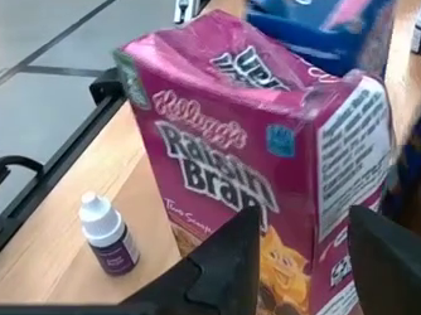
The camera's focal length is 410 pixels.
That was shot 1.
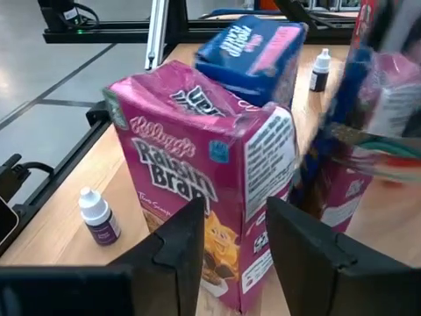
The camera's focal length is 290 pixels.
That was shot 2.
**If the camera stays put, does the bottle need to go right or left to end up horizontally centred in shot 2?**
right

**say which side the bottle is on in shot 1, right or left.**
left

